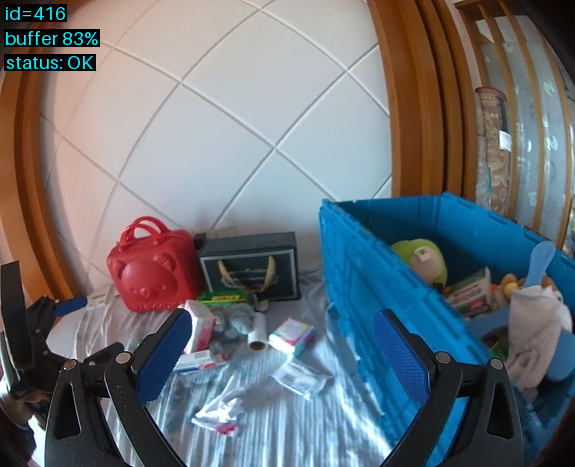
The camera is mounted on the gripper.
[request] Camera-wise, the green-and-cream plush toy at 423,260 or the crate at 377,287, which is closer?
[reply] The crate.
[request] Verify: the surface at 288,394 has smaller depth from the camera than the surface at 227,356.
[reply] Yes.
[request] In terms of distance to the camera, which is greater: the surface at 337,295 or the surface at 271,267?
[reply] The surface at 271,267.
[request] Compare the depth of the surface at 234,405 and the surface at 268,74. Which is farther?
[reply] The surface at 268,74.
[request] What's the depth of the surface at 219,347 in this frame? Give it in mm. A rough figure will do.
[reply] 458 mm.
